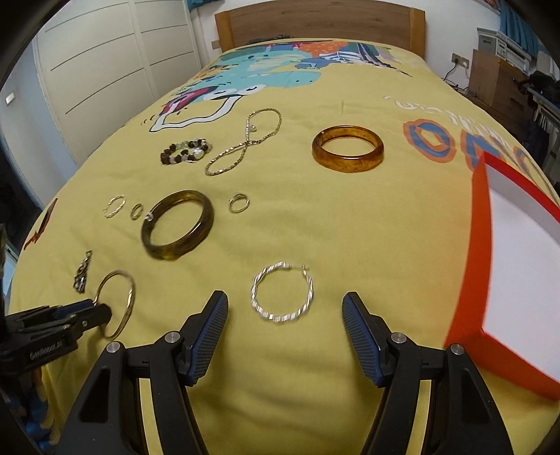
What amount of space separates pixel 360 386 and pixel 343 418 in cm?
2.1

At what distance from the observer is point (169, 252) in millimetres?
158

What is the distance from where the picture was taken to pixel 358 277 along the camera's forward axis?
127mm

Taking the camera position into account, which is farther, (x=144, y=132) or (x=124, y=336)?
(x=144, y=132)

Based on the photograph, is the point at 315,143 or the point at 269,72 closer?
the point at 315,143

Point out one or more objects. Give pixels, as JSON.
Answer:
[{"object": "red box", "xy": [480, 245]}]

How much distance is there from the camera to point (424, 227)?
141 millimetres

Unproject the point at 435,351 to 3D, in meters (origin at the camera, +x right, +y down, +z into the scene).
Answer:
(0.063, 0.047, 0.065)

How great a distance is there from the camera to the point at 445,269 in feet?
0.394

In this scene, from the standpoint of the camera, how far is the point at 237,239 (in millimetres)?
157

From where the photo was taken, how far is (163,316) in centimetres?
12.7

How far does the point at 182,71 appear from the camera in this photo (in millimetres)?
1185

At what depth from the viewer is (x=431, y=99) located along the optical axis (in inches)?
13.58

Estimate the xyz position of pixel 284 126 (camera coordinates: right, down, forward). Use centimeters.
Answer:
(0.0, -14.4, 25.1)

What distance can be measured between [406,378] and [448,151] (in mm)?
273

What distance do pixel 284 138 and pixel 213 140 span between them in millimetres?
101

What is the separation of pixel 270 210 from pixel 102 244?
0.665 feet

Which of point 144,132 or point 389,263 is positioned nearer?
point 389,263
